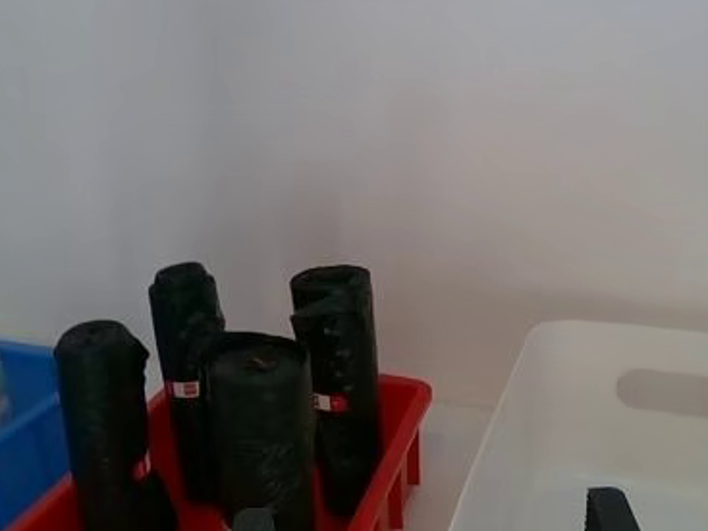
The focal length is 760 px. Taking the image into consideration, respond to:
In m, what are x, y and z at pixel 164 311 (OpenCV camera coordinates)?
(-0.111, 0.028, 0.459)

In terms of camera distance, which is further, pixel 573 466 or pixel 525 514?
pixel 573 466

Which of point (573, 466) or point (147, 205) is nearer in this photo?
point (573, 466)

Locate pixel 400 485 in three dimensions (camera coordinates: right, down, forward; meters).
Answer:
(0.029, 0.136, 0.465)

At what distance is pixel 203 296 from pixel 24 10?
0.323 meters

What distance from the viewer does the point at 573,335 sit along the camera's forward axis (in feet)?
1.588

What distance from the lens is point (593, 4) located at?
0.476 meters

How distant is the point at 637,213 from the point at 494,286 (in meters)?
0.118

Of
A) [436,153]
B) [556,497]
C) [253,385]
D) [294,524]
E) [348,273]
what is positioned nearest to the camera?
[253,385]

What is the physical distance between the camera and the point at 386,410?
508 millimetres

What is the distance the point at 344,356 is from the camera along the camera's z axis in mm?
439

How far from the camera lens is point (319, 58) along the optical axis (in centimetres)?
55.6

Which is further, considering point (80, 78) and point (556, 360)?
point (80, 78)

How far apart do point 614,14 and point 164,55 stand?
0.333m

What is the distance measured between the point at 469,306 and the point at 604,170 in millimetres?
146

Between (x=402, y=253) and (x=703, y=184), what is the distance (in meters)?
0.222

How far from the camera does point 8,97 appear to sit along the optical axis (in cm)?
66.1

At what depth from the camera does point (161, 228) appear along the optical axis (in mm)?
657

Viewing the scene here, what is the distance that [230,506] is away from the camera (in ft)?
1.180

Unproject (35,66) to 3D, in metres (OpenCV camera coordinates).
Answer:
(-0.257, -0.161, 0.641)

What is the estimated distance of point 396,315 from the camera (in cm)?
60.8

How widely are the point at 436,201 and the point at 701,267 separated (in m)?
0.193

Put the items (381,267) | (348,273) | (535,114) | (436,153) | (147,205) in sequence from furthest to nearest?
(147,205) → (381,267) → (436,153) → (535,114) → (348,273)
